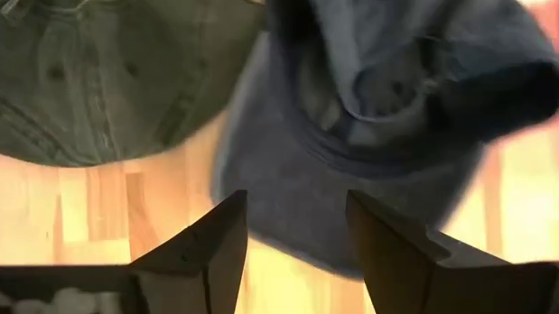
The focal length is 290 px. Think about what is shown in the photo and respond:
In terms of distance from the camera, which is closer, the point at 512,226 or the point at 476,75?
the point at 476,75

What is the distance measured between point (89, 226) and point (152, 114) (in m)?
0.093

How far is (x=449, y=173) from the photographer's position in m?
0.199

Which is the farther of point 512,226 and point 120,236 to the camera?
point 512,226

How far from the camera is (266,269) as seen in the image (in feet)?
0.747

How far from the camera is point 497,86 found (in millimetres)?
187

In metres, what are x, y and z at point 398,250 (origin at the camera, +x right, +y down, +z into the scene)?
(0.029, 0.023, 0.071)

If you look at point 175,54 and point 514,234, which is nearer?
point 175,54

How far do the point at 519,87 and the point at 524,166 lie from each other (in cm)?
11.4

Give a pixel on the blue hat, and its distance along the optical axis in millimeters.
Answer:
(395, 102), 238 millimeters

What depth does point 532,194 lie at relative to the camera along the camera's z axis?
26.1 cm

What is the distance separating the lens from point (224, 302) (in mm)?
74

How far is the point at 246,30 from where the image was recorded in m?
0.187

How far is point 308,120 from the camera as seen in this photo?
0.747 ft

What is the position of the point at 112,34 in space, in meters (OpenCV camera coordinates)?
(-0.109, -0.080, 0.188)

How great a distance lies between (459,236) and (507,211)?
0.166 ft

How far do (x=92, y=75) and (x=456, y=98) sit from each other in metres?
0.242

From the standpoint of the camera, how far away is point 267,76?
0.604 ft
